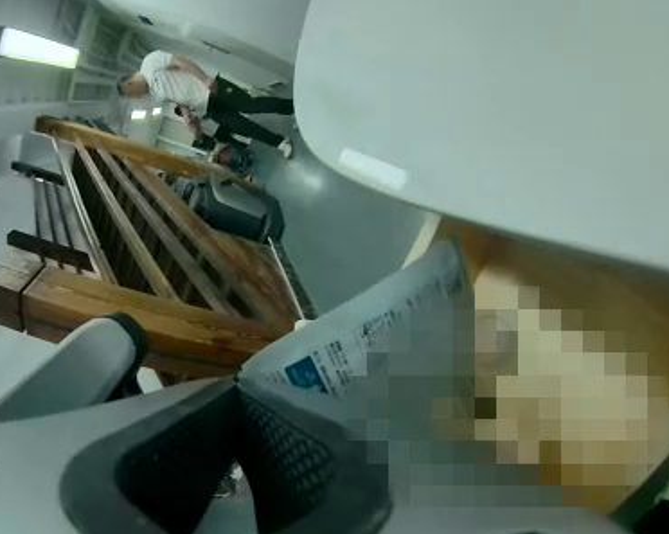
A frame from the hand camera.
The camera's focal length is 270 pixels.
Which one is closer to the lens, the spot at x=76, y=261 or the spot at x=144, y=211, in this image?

Should be the spot at x=144, y=211.

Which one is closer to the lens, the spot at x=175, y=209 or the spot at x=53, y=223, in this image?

Should be the spot at x=175, y=209.

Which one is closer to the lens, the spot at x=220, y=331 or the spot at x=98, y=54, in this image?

Should be the spot at x=220, y=331.

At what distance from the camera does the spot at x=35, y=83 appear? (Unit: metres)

The depth is 1.18 m.

